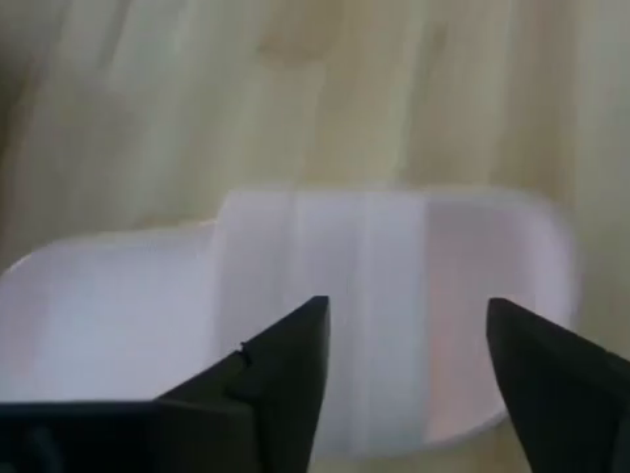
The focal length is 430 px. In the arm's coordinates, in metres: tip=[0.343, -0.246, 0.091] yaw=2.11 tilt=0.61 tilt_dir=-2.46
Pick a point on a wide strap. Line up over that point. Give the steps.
Wide strap: pixel (381, 296)
Spot straight below the gripper: (411, 322)
Offset right in the picture ≈ -0.010 m
Offset up in the picture ≈ 0.008 m
Picture right, in the arm's axes = (cos(yaw), sin(yaw)) = (cos(2.11), sin(2.11)) = (-0.513, 0.858)
Picture up, in the arm's axes = (-sin(yaw), cos(yaw)) = (-0.858, -0.513)
Move = offset right × picture right + offset up × picture up = -0.010 × (-0.513, 0.858) + 0.008 × (-0.858, -0.513) = (-0.002, -0.013) m
New position = tip + move = (0.343, -0.246) + (-0.002, -0.013) = (0.341, -0.259) m
Distance to move = √((-0.002)² + (-0.013)²) = 0.013 m
Already lined up (within 0.02 m)? 0.013 < 0.02, so yes
